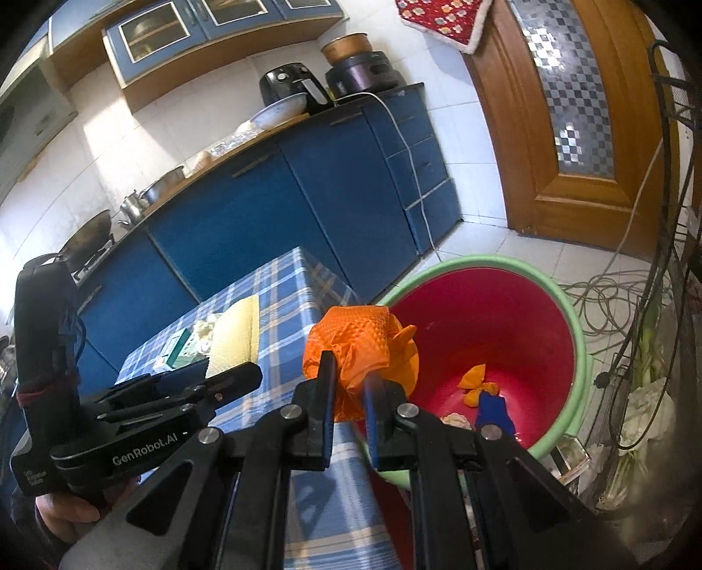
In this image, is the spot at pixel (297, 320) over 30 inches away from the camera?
No
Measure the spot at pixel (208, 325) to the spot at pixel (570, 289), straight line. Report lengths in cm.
106.6
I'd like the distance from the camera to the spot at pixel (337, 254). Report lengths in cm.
95.5
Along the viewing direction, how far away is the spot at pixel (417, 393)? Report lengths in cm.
38.8
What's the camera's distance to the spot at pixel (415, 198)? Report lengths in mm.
1112
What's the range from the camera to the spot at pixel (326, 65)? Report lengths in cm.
113.5
